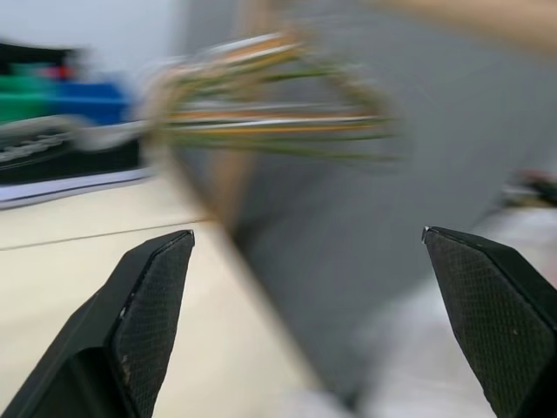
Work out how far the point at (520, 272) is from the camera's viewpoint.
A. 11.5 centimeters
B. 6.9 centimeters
B. 6.9 centimeters
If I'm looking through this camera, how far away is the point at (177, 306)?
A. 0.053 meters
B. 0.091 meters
B. 0.091 meters
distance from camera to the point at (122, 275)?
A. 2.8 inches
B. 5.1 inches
A. 2.8 inches
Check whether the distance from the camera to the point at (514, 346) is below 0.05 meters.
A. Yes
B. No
B. No
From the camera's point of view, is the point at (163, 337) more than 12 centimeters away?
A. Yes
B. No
B. No
